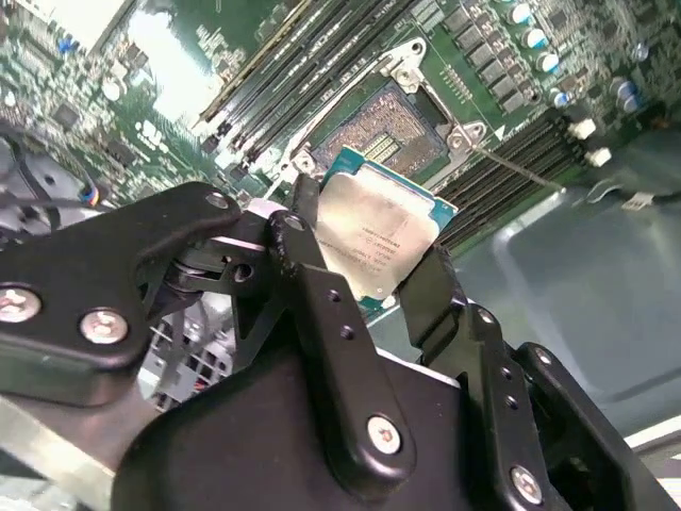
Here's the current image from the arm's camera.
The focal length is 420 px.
The spot at (258, 305) lies at roughly 109 millimetres from the camera.
The camera is separated from the socket located at (386, 132) by 233 millimetres.
Of the spot at (282, 406) and the cpu located at (375, 237), the camera is closer to the spot at (282, 406).
The estimated distance from the cpu located at (375, 237) to the socket located at (386, 132) is 109 millimetres.
The spot at (359, 77) lies at roughly 219 millimetres from the camera.
